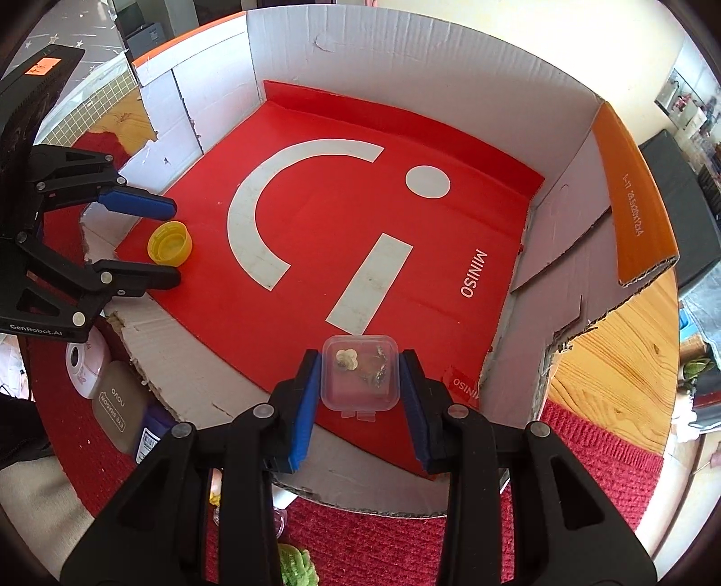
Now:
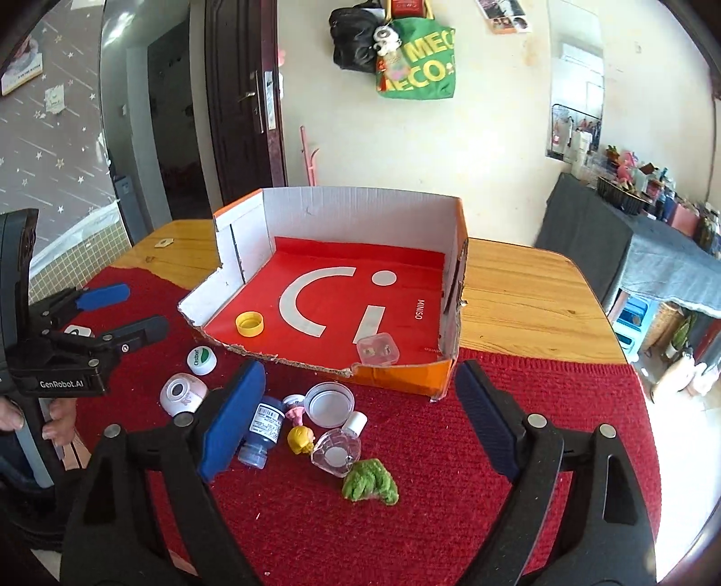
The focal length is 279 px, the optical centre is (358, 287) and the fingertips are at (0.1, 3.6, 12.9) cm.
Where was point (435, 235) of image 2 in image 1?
[539, 140]
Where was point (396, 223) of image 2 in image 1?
[474, 96]
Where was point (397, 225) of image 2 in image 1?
[475, 99]
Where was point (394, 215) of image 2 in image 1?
[474, 82]
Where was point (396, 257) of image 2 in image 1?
[459, 150]
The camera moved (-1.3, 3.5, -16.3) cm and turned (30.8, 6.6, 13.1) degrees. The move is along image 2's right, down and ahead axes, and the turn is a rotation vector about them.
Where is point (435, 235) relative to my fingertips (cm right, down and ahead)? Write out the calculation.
Match in image 1: (539, 140)
Lens distortion: too large to triangulate
Estimated depth ≈ 34.7 cm
Right of the camera ≈ 9.9 cm
Down from the camera ≈ -6.8 cm
From the fingertips = (right, down, depth) - fingertips = (9.9, -6.8, 34.7) - (0.1, 3.6, 12.9) = (9.8, -10.4, 21.8) cm
Between the fingers? no
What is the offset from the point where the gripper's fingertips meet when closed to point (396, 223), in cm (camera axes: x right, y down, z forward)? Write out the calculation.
Match in image 1: (474, 96)
Lens distortion: too large to triangulate
Estimated depth ≈ 35.6 cm
Right of the camera ≈ 5.0 cm
Down from the camera ≈ -8.4 cm
From the fingertips = (right, down, depth) - fingertips = (5.0, -8.4, 35.6) - (0.1, 3.6, 12.9) = (4.9, -12.0, 22.7) cm
Between the fingers? no
